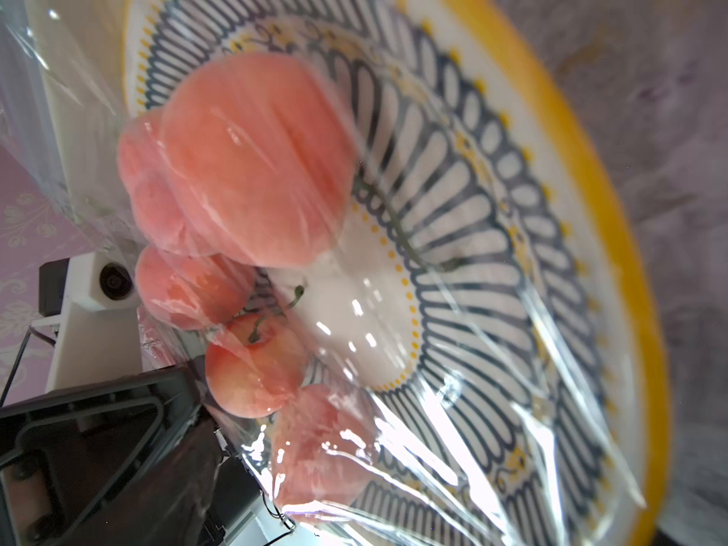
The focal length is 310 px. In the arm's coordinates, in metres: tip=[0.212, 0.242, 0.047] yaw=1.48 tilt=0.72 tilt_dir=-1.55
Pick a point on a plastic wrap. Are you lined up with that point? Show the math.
Plastic wrap: at (288, 156)
Going straight down, the gripper lands at: (410, 388)
Error right in the image: about -0.024 m
Error up in the image: about 0.077 m
Image right, in the arm's axes = (cos(yaw), sin(yaw)) = (cos(1.48), sin(1.48)) = (0.091, 0.996)
Image up, in the arm's axes = (-sin(yaw), cos(yaw)) = (-0.996, 0.091)
Move = error right * image right + error up * image up = -0.024 * (0.091, 0.996) + 0.077 * (-0.996, 0.091) = (-0.079, -0.017) m
Goal = tip + move = (0.212, 0.242) + (-0.079, -0.017) = (0.133, 0.225) m
Distance to move = sqrt((-0.079)^2 + (-0.017)^2) = 0.081 m
Lined up (within 0.02 m)? 0.081 >= 0.02, so no
